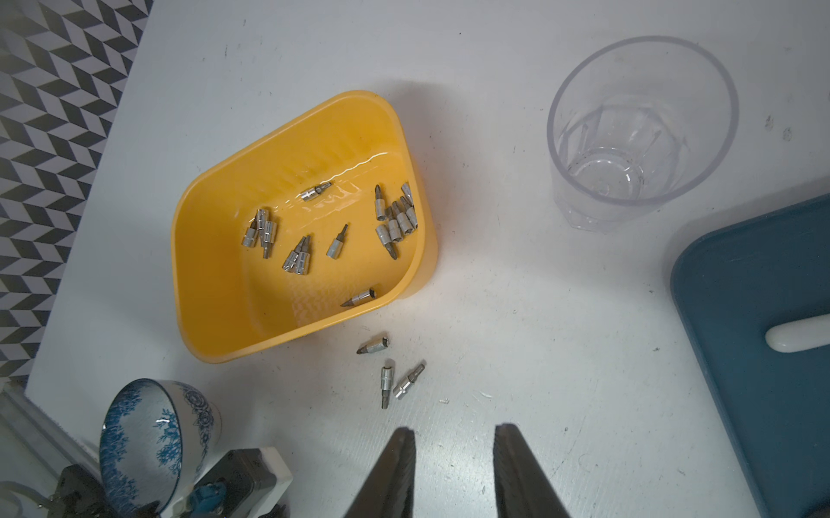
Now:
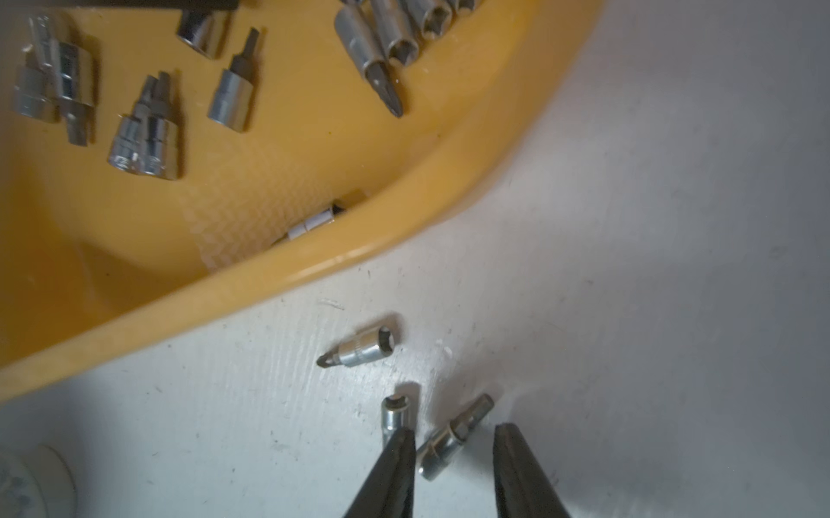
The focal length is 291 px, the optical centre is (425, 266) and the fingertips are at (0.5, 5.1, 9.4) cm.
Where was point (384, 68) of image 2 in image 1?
[391, 244]
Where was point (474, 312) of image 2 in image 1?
[419, 331]
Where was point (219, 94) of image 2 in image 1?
[330, 247]
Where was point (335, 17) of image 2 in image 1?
[376, 228]
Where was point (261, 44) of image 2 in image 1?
[348, 228]
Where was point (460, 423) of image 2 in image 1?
[411, 375]
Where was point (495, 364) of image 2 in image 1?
[426, 352]
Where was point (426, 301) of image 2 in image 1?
[401, 327]
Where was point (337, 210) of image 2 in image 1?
[371, 291]
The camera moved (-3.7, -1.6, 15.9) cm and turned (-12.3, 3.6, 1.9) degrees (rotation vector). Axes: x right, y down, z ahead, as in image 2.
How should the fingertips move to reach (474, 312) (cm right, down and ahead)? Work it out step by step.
Match in image 1: (419, 331)
Lens distortion: small
Corrected for the turn = (419, 331) rotated by (12.3, -3.6, -1.9) degrees = (402, 268)
Parallax in x = 402 - 474 = -72 px
Pixels from centre = 402 - 425 = -23 px
Depth = (focal length · move right - pixels from centre · move ahead) / parallax = (291 · (-3.7) - (-23) · 15.9) / (-72) = (-1076.7 - (-365.7)) / (-72) = -711 / (-72) = 9.9 cm
Right of the camera = (x - centre x) · depth / focal length = (474 - 425) · 9.9 / 291 = 1.7 cm
Down from the camera = (y - centre y) · depth / focal length = (312 - 266) · 9.9 / 291 = 1.6 cm
Offset = (right, down, depth) - fingertips = (1.7, 1.6, 9.9) - (0.5, 5.1, 9.4) = (1.2, -3.5, 0.5) cm
If I closed now, would that point be between the fingertips? no
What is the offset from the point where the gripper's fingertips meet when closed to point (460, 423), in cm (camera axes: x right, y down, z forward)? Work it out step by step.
Match in image 1: (411, 375)
Lens distortion: small
Corrected for the turn = (411, 375) rotated by (12.3, -3.6, -1.9) degrees = (396, 309)
Parallax in y = 309 - 423 = -114 px
Pixels from centre = 309 - 266 = 43 px
Depth = (focal length · move down - pixels from centre · move ahead) / parallax = (291 · (-1.6) - 43 · 15.9) / (-114) = (-465.6 - 683.7) / (-114) = -1149.3 / (-114) = 10.1 cm
Right of the camera ≈ 1.2 cm
Down from the camera ≈ 5.1 cm
Offset = (right, down, depth) - fingertips = (1.2, 5.1, 10.1) - (0.5, 5.1, 9.4) = (0.7, 0.0, 0.7) cm
If I closed now, would that point be between the fingertips? maybe
